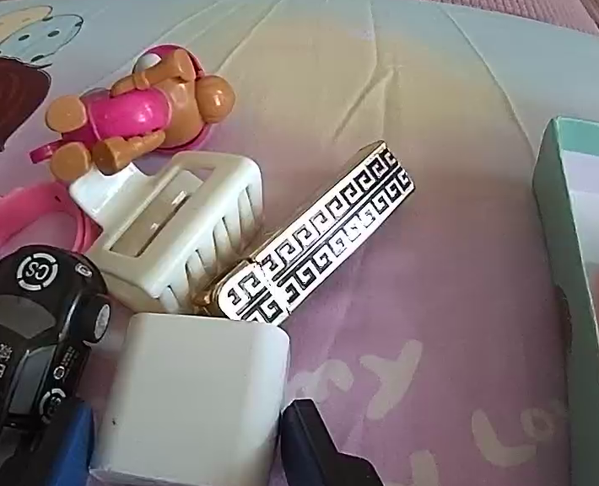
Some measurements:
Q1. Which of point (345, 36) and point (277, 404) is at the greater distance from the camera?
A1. point (345, 36)

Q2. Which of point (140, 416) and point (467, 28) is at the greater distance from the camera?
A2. point (467, 28)

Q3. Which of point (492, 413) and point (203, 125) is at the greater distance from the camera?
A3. point (203, 125)

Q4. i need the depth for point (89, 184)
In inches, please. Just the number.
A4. 5.8

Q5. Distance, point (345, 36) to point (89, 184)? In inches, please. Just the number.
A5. 6.5

